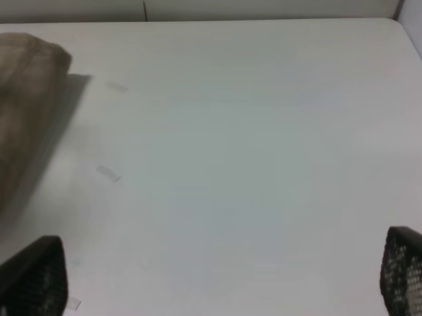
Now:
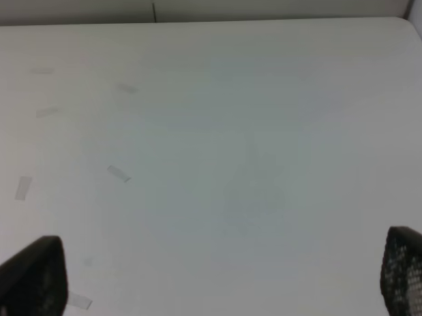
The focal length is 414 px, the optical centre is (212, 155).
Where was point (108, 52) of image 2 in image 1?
[98, 51]
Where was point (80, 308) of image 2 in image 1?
[69, 308]
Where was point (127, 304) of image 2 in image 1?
[116, 304]
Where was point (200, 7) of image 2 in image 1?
[191, 7]
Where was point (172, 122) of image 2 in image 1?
[162, 122]
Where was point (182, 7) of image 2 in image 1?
[173, 6]
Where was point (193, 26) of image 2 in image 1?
[184, 26]
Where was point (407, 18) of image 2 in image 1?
[397, 19]
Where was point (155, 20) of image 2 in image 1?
[146, 19]
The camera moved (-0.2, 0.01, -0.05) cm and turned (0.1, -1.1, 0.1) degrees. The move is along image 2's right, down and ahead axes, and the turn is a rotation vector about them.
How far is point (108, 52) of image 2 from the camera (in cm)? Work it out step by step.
Same point in image 1: (98, 51)
Lens distortion: small
Without the rotation = (98, 51) rotated by (-0.1, 1.1, -0.1) degrees = (106, 52)
Disparity in x = 106 - 108 = -2 px, too small to triangulate
Depth: about 61.8 cm
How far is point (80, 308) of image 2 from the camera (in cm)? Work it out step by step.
Same point in image 1: (69, 308)
Lens distortion: small
Without the rotation = (69, 308) rotated by (-0.1, 1.1, -0.1) degrees = (78, 308)
Disparity in x = 78 - 80 = -2 px, too small to triangulate
Depth: about 37.7 cm
